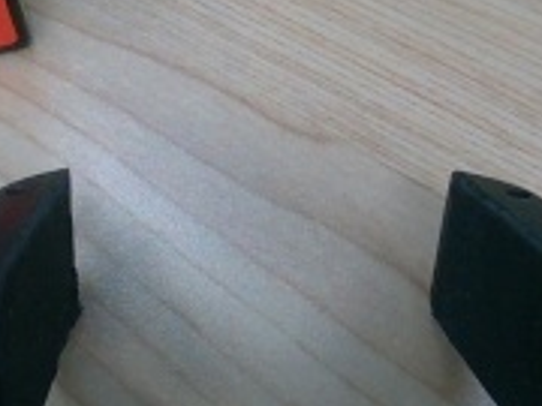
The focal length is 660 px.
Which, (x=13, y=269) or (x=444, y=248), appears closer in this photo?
(x=13, y=269)

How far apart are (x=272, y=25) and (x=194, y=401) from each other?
78 millimetres

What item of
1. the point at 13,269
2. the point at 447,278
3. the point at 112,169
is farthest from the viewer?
the point at 112,169

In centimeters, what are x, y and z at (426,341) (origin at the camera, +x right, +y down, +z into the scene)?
(2.4, 2.2, 10.7)

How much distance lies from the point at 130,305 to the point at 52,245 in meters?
0.030

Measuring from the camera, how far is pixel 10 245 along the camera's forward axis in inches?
2.55

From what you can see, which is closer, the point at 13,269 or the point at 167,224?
the point at 13,269

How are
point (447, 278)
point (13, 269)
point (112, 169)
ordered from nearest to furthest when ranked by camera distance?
point (13, 269)
point (447, 278)
point (112, 169)

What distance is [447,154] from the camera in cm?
12.5

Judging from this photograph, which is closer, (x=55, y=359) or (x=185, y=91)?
(x=55, y=359)

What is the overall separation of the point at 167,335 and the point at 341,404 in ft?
0.094

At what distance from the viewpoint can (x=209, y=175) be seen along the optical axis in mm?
117

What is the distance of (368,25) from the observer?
139 mm

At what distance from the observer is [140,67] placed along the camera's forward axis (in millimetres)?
128

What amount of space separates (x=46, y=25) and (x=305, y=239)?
70mm

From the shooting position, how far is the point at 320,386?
102mm

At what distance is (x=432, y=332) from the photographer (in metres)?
0.108

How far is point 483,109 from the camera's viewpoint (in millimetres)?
131

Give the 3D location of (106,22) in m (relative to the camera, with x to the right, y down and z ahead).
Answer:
(-0.034, -0.038, 0.133)

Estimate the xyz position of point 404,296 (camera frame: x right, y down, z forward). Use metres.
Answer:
(0.021, 0.015, 0.110)

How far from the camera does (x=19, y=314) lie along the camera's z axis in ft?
0.211

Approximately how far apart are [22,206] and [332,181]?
0.061 m

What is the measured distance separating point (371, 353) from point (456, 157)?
0.136ft
